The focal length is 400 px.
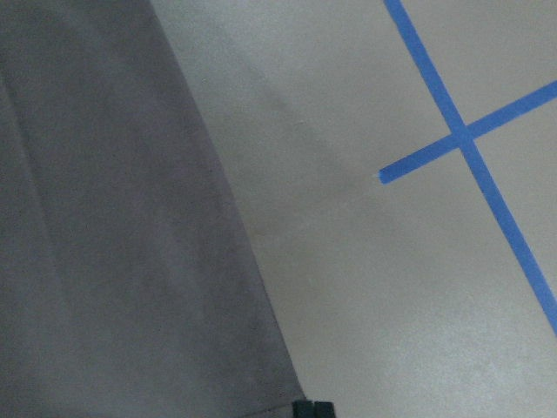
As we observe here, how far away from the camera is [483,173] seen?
25.6 cm

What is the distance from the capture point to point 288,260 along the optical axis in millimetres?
257

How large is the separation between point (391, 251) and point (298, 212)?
6.4 cm

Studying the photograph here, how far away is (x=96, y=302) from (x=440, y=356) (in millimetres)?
215

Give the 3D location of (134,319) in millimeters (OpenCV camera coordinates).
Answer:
(-86, 66, 240)

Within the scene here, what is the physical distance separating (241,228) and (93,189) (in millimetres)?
96

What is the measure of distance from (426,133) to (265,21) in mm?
129

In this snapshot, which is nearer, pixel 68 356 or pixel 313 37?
pixel 68 356

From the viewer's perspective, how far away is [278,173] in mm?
260

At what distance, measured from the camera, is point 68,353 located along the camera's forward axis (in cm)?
23.9

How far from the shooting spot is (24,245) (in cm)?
24.7

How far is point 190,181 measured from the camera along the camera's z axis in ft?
0.82

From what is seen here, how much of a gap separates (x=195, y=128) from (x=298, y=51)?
0.08 meters

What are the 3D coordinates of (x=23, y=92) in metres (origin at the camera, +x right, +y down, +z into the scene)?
(-0.165, -0.074, 0.258)

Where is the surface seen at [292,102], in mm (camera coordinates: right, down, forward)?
(9, -69, 262)

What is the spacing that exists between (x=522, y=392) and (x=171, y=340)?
220mm

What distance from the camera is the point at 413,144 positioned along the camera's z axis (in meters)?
0.26

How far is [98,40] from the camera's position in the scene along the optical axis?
0.26 metres

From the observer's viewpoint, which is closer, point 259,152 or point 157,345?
point 157,345

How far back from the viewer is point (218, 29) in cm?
26.6
